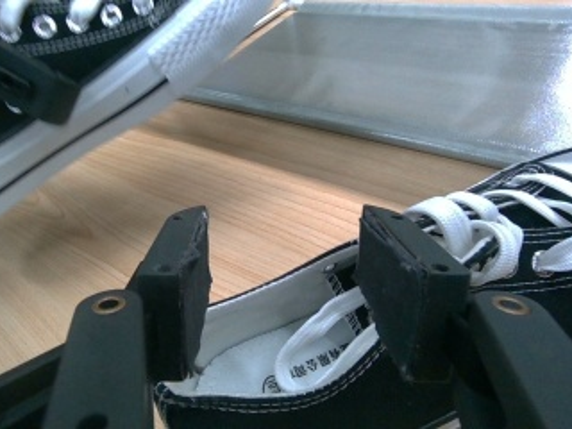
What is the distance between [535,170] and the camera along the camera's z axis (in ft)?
0.64

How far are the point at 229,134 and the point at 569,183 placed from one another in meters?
0.25

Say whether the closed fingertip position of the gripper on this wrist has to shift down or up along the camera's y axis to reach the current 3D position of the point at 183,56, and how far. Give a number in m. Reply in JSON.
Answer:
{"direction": "up", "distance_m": 0.085}

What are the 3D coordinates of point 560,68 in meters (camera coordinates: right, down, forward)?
(0.226, -0.121, 0.341)

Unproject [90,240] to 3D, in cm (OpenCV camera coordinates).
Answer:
(-14.3, 1.9, 27.1)

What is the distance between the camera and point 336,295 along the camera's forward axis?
161 millimetres

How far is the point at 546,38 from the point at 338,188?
0.889ft

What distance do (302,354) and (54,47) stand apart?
175mm

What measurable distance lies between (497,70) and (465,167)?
136 mm

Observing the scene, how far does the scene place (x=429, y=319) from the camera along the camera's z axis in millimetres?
73

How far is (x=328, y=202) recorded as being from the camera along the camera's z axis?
26.8 centimetres

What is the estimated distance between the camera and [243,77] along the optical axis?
0.41m

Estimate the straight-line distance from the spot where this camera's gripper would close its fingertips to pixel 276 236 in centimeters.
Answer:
14.0

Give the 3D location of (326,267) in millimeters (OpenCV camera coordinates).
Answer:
(15, 21, 154)

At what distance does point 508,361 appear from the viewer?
57mm

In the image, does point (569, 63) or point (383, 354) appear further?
point (569, 63)

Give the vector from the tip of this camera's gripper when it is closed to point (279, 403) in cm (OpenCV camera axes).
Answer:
(-0.1, 5.0, 0.4)

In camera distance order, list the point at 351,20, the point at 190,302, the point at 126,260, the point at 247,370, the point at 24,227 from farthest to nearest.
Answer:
the point at 351,20 > the point at 24,227 > the point at 126,260 > the point at 247,370 > the point at 190,302

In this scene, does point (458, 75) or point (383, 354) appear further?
point (458, 75)

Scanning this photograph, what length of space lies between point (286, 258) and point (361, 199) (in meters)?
0.07

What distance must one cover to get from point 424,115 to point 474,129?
39 millimetres

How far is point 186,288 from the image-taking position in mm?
75

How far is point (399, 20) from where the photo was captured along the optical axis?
0.46 m

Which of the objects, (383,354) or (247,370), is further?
(247,370)

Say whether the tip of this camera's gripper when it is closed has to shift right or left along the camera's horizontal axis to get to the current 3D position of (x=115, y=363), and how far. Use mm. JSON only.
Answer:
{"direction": "left", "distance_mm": 23}

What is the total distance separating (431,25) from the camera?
0.44 m

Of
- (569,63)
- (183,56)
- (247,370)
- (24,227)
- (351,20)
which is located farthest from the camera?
(351,20)
